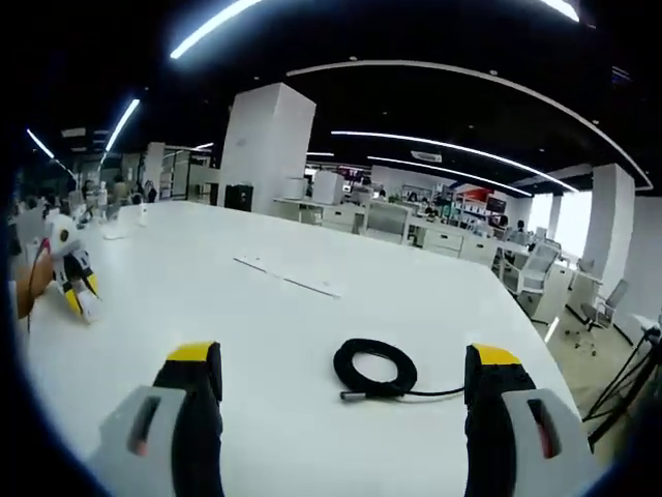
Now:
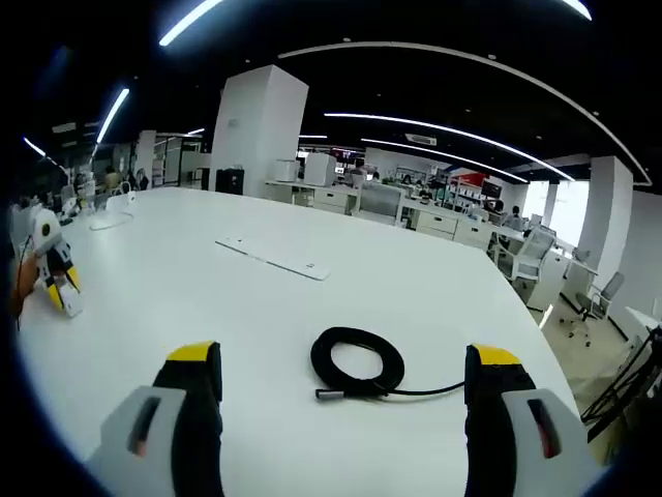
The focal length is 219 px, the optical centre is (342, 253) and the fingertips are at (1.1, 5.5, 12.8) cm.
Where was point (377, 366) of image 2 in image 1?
[393, 371]
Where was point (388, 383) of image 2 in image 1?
[403, 386]
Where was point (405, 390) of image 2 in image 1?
[419, 392]
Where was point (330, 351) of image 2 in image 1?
[351, 359]
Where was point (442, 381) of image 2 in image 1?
[451, 383]
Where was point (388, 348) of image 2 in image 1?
[402, 356]
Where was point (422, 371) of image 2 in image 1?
[433, 375]
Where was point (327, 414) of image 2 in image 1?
[349, 414]
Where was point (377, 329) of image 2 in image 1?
[390, 340]
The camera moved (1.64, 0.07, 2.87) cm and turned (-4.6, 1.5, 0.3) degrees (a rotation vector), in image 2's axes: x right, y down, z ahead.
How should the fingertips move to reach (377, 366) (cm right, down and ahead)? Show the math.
Same point in image 1: (393, 371)
Lens distortion: too large to triangulate
Estimated depth ≈ 21.0 cm
Right of the camera ≈ 3.7 cm
Down from the camera ≈ 12.1 cm
From the fingertips = (right, down, depth) - fingertips = (3.7, 12.1, 21.0) - (1.1, 5.5, 12.8) = (2.6, 6.6, 8.2) cm
Between the fingers? no
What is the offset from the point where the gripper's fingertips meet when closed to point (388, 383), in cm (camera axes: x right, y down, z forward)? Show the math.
Same point in image 1: (403, 386)
Lens distortion: too large to triangulate
Estimated depth ≈ 17.9 cm
Right of the camera ≈ 4.3 cm
Down from the camera ≈ 12.4 cm
From the fingertips = (right, down, depth) - fingertips = (4.3, 12.4, 17.9) - (1.1, 5.5, 12.8) = (3.2, 6.9, 5.1) cm
Between the fingers? no
